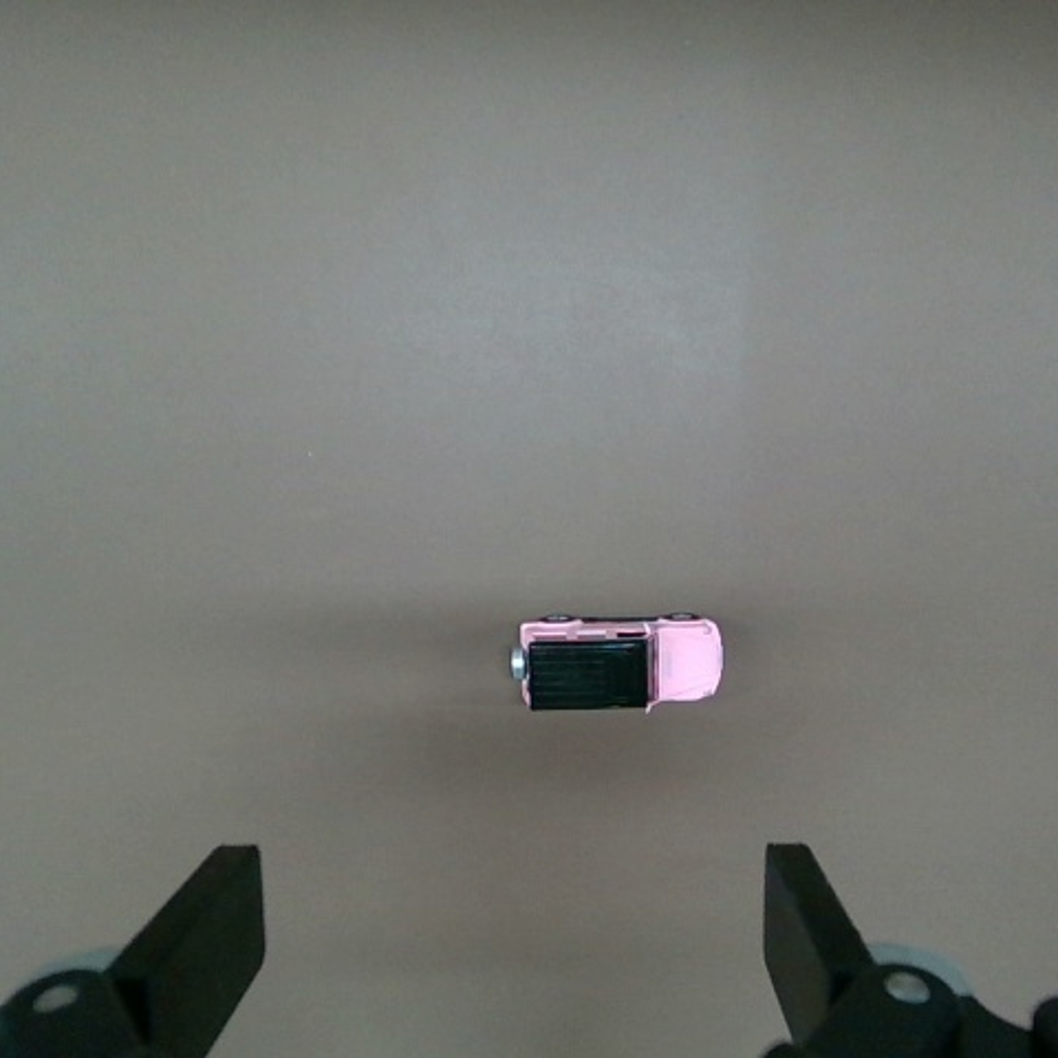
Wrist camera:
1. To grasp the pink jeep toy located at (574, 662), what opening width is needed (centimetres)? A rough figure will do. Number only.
5
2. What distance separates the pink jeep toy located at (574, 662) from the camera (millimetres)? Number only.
505
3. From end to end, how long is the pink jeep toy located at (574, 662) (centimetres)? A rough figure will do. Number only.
13
